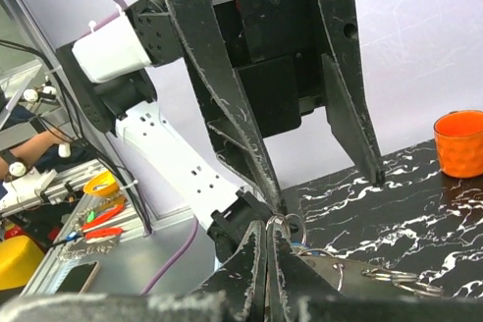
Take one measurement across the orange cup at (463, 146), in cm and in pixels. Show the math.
Actual span ~ 11.4 cm
Edge pixels: (462, 111), (465, 178)
Span in pixels = sqrt((465 - 462)**2 + (178 - 111)**2) = 67 px
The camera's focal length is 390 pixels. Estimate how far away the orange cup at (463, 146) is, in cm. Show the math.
Distance = focal length * actual span / span in pixels = 390 * 11.4 / 67 = 66.4 cm
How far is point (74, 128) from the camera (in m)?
0.749
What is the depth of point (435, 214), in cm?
59.5
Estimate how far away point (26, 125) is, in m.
0.738
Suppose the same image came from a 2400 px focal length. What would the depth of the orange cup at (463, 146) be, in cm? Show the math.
Distance = focal length * actual span / span in pixels = 2400 * 11.4 / 67 = 408.4 cm
